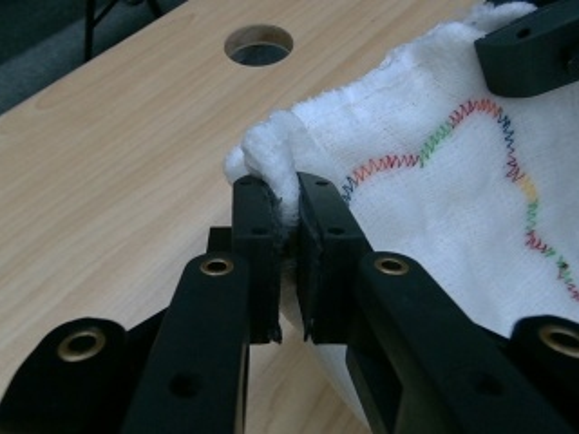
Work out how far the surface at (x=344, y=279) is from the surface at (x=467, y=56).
8.5 centimetres

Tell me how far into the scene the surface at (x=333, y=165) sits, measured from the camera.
10.4 centimetres

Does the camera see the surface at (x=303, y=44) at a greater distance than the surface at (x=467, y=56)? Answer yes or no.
yes

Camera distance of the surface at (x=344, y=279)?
7.3 centimetres

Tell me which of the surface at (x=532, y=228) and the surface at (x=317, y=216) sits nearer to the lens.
the surface at (x=317, y=216)

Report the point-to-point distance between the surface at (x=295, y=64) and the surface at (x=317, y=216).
21.9 centimetres

